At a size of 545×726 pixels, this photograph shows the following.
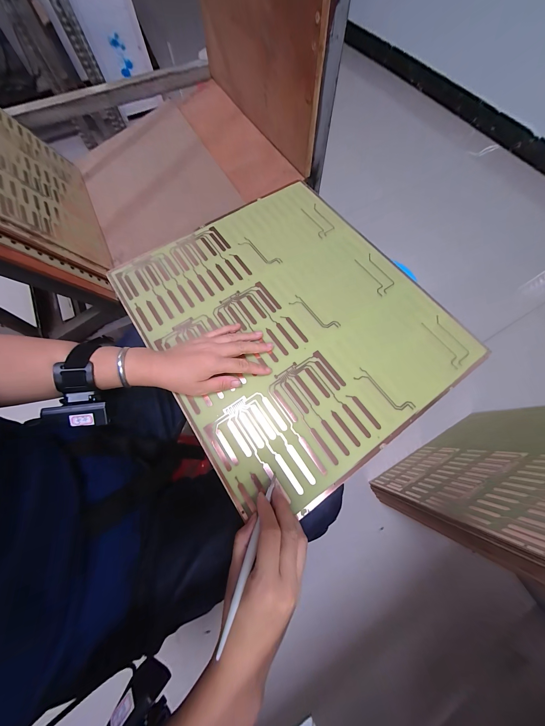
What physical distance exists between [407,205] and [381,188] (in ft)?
0.78

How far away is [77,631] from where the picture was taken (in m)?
0.25

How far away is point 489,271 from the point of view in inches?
63.43

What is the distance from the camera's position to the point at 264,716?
0.53 meters

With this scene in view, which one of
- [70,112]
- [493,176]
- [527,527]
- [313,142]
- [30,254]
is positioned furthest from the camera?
[493,176]

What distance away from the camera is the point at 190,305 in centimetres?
38.3

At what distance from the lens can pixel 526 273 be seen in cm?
148.3

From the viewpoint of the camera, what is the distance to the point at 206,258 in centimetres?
42.0

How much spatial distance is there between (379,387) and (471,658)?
795 mm

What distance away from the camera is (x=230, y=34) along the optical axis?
2.013 ft

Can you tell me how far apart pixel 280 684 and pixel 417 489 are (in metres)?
0.56

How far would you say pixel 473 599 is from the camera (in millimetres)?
689

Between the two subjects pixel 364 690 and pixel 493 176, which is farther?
pixel 493 176

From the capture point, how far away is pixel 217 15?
592 mm

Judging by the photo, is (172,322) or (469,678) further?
(469,678)

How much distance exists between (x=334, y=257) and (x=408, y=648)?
1017 mm

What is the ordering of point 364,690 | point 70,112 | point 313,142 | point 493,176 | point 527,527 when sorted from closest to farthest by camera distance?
point 527,527, point 313,142, point 364,690, point 70,112, point 493,176

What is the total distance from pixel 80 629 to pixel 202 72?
133.9 centimetres

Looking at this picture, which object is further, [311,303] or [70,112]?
[70,112]

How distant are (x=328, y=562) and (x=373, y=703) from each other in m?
0.28

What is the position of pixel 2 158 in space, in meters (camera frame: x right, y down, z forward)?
(-0.593, -0.451, 0.509)

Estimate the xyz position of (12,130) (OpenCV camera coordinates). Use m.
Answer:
(-0.657, -0.588, 0.585)

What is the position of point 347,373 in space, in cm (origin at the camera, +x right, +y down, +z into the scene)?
(11.0, 1.5, 34.2)
